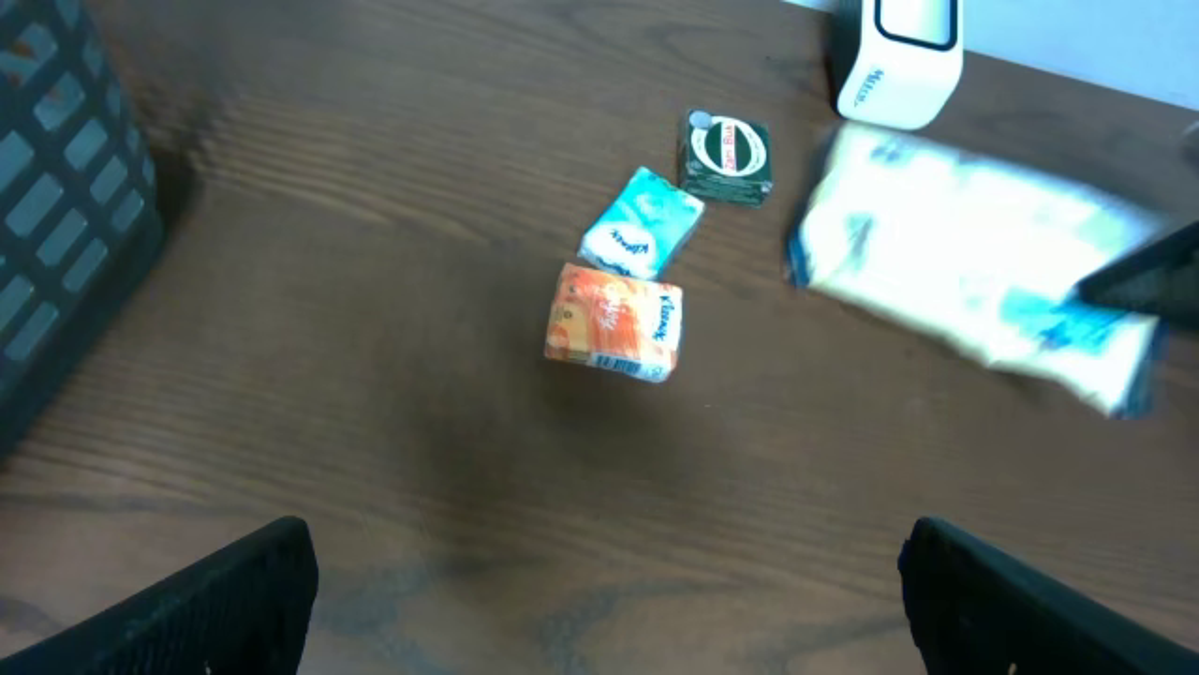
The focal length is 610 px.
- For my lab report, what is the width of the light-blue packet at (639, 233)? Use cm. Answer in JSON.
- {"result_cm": 4.9}
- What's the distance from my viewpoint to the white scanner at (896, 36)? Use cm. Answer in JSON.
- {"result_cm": 46.5}
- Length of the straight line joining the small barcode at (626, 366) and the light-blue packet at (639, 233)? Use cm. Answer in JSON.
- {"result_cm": 8.3}
